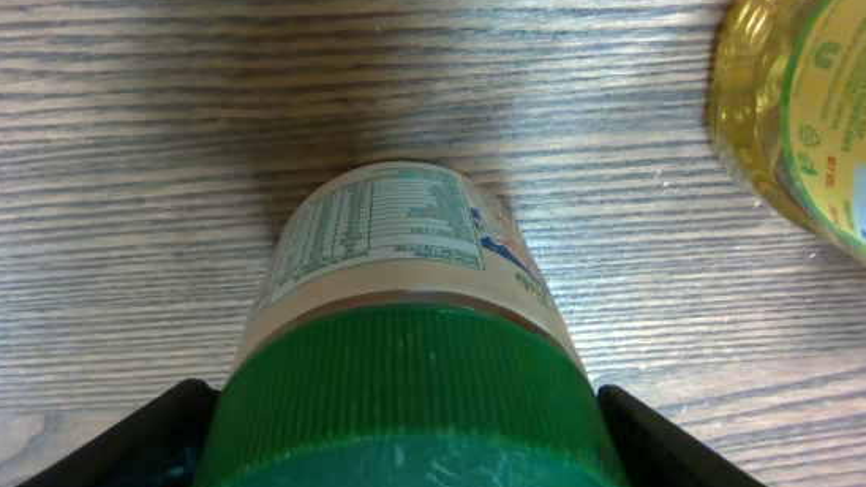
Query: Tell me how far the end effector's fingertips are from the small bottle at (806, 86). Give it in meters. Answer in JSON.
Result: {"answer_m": 0.097}
